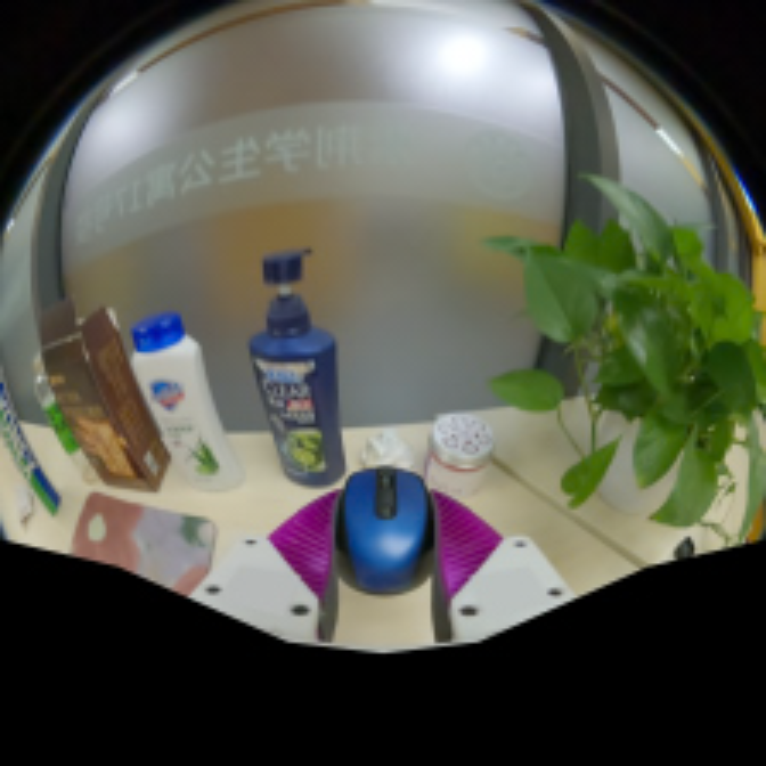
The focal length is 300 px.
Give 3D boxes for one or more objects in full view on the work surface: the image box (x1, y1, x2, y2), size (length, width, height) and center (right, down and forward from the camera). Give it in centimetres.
1. crumpled white tissue: [359, 427, 414, 468]; [5.6, 3.7, 3.7]; [0.4, 8.3, 33.5] cm

